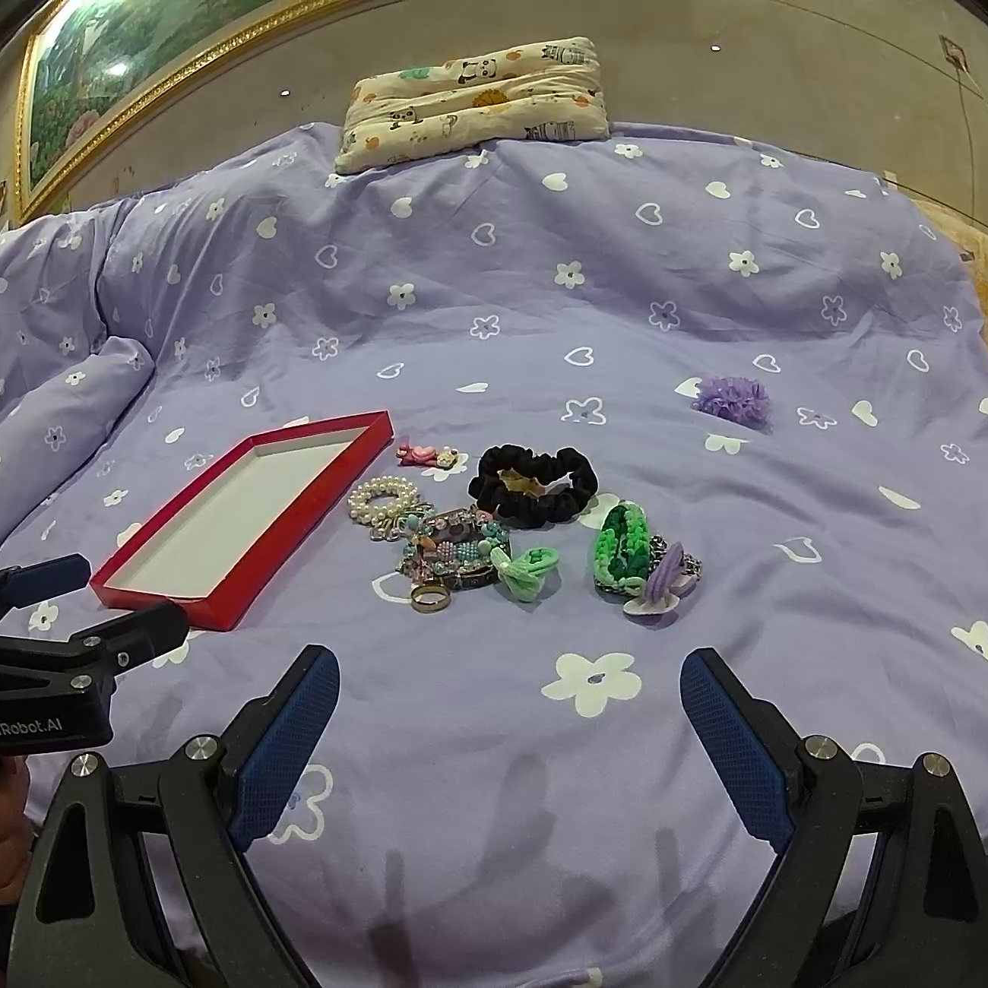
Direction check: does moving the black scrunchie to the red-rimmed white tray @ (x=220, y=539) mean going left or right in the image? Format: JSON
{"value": "left"}
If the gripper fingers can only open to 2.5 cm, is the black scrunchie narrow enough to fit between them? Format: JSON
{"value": false}
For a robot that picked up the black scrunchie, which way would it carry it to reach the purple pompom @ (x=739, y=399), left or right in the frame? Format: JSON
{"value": "right"}
